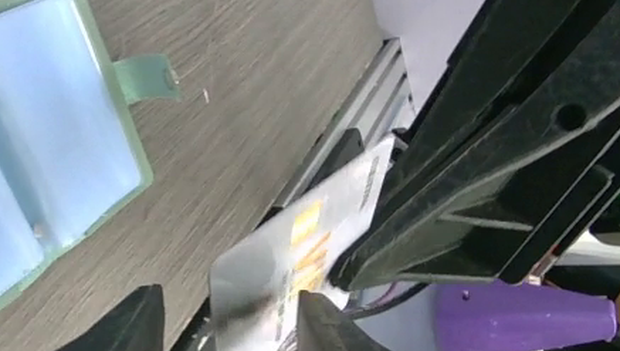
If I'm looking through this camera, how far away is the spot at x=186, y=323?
33.6cm, roughly.
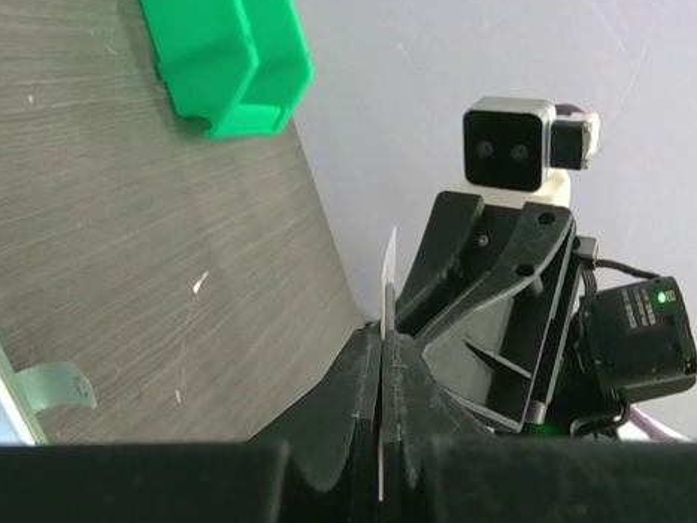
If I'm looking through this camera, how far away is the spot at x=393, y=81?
71.4cm, roughly.
